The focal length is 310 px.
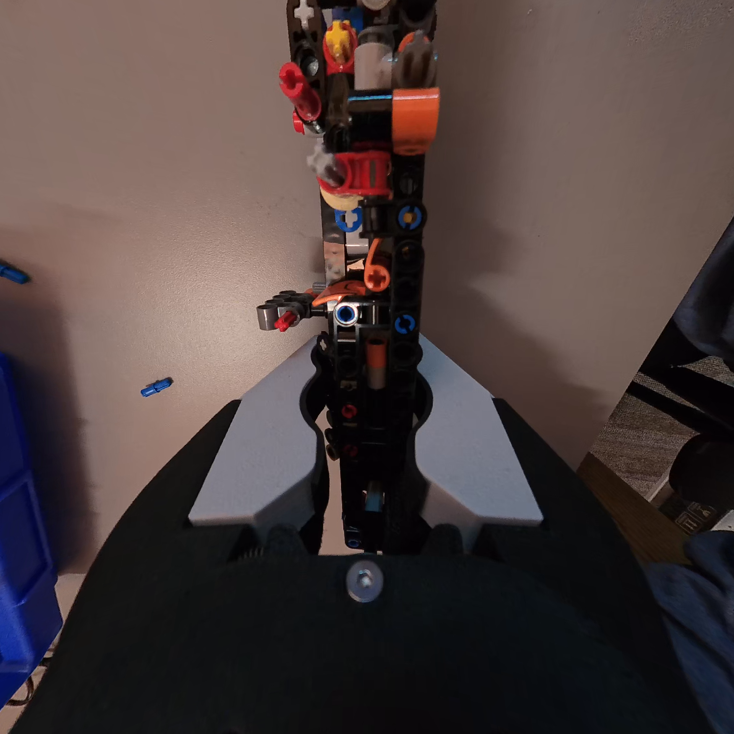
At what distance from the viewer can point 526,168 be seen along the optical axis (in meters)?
0.161

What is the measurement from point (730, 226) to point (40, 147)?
1.290ft

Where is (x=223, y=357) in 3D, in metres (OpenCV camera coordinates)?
(-0.085, -0.006, 0.181)

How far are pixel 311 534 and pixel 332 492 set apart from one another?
0.039 metres

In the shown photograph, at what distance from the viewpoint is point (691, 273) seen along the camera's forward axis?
198mm

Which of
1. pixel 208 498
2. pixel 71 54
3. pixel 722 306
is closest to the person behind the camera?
pixel 208 498

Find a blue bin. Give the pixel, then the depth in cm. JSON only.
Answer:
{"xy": [20, 496], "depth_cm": 16.3}

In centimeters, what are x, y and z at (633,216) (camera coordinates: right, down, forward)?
(15.4, -8.7, 17.8)

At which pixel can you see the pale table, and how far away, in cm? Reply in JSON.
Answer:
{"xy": [159, 159], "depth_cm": 14.0}

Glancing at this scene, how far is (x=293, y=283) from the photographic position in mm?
170

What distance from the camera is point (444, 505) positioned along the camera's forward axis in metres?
0.066

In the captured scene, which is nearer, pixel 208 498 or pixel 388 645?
pixel 388 645

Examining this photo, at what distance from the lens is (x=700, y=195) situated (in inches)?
7.02

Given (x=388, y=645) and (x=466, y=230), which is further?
(x=466, y=230)

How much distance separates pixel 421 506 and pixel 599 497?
0.514 meters

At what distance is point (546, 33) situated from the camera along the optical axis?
13.9 centimetres

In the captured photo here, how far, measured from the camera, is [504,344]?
0.663ft

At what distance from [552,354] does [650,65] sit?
5.93 inches

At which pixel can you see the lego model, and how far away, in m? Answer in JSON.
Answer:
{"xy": [373, 222], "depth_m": 0.081}

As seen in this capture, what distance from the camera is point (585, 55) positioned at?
14.5 centimetres
